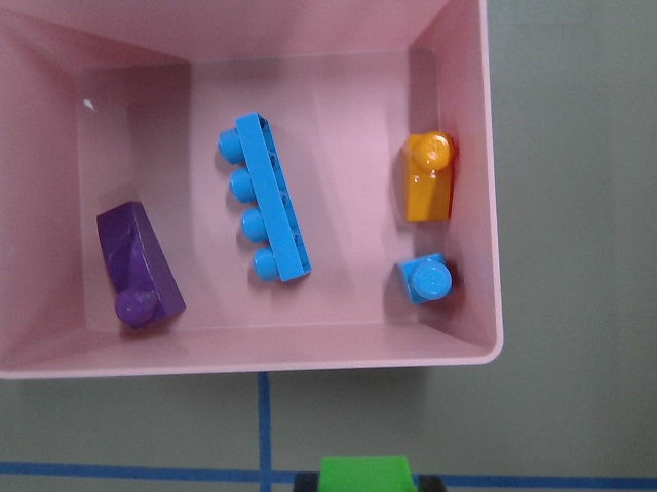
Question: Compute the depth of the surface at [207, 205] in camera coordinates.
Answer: Approx. 15.5 inches

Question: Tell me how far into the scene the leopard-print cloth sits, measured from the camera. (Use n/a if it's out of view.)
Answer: n/a

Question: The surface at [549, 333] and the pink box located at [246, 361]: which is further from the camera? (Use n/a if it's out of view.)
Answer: The surface at [549, 333]

